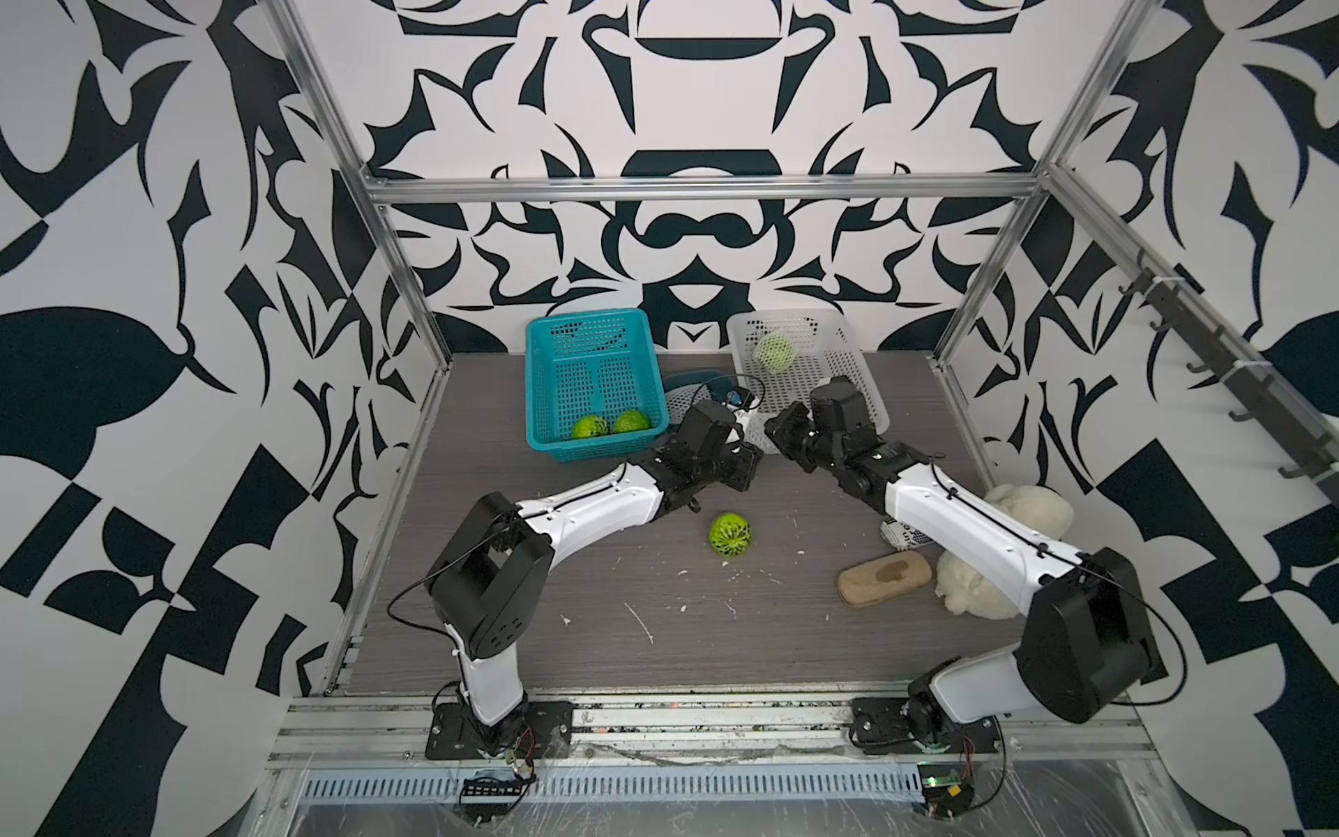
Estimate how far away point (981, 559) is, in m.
0.507
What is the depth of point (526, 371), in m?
1.058
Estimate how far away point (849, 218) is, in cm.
101.4
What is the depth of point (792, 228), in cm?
103.3
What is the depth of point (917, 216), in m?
1.016
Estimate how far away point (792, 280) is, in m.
1.108
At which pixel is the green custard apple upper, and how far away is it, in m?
(729, 536), 0.880 m
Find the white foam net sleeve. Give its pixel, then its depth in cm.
(775, 351), 112.8 cm
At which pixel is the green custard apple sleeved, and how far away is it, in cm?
(775, 353), 113.1 cm
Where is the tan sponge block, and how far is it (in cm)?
(860, 583), 86.1 cm
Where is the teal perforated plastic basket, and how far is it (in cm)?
(579, 365), 120.1 cm
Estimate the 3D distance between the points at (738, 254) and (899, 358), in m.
0.475
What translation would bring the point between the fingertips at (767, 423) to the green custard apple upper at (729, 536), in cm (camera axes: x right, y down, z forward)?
-6.0, 18.8, 1.3
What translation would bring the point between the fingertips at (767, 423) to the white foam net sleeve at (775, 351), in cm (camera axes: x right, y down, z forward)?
6.3, -14.5, 26.1
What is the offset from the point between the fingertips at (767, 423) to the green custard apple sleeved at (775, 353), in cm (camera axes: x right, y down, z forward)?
6.4, -14.1, 26.4
